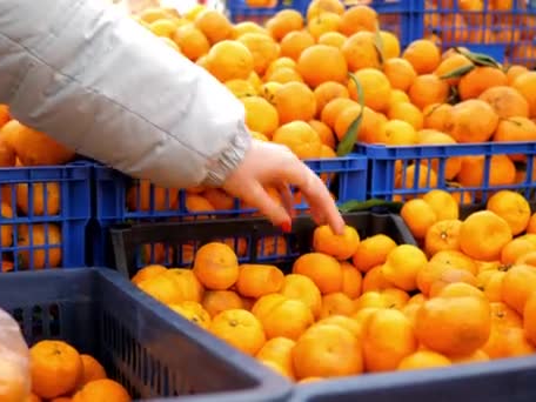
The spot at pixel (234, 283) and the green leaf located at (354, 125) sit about 0.29 m from each other.
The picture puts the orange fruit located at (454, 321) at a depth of 0.99 m.
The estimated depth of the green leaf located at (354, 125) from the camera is 1.47 m.
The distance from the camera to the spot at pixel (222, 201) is 1.36 m.
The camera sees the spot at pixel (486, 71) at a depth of 1.63 m.
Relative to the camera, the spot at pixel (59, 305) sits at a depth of 1.19 m.
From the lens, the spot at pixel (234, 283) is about 1.29 m away.
